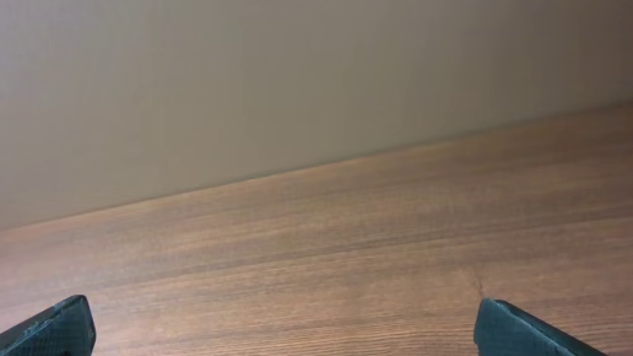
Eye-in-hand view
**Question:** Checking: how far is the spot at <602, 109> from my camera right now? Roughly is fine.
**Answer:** 574 mm.

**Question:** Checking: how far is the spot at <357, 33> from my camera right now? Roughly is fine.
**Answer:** 540 mm.

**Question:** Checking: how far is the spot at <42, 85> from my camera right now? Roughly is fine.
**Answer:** 585 mm.

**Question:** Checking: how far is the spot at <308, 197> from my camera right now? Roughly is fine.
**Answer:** 551 mm.

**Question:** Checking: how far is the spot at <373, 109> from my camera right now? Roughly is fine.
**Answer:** 594 mm.

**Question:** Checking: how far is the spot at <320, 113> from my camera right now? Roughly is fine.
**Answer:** 599 mm.

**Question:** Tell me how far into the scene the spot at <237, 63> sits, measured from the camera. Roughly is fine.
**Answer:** 563 mm.

